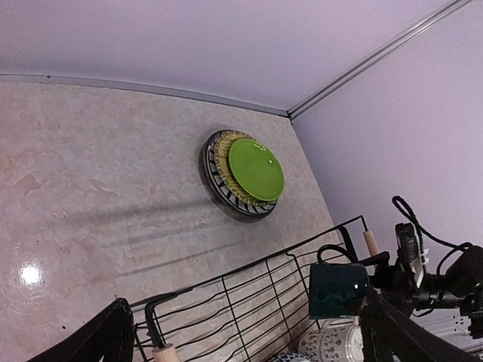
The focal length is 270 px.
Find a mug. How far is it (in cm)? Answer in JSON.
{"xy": [337, 342], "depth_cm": 40.1}
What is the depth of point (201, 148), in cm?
55.5
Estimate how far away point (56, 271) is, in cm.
27.7
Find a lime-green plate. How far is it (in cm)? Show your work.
Pixel: (255, 167)
Endpoints: (237, 140), (276, 199)
Size in pixels = √((276 - 237)² + (199 - 140)²) = 71 px
Real size ≈ 15.1 cm
Distance = focal length · real size / size in pixels = 270 · 15.1 / 71 = 57.4 cm
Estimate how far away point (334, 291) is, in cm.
32.0
